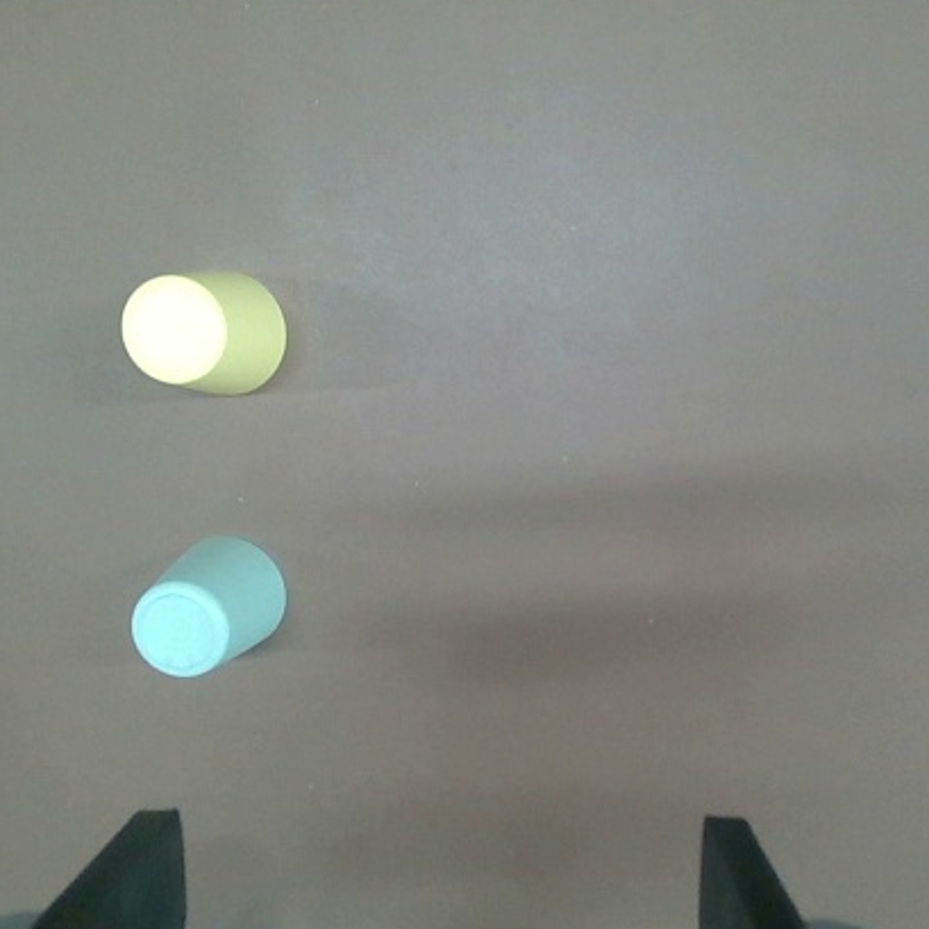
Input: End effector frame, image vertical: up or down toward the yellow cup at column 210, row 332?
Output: Up
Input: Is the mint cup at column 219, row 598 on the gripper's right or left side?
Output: Left
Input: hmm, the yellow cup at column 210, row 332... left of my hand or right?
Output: Left
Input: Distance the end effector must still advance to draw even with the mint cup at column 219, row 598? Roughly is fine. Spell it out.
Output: Thirty-three centimetres
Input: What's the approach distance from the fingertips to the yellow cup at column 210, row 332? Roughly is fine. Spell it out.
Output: Thirty-two centimetres
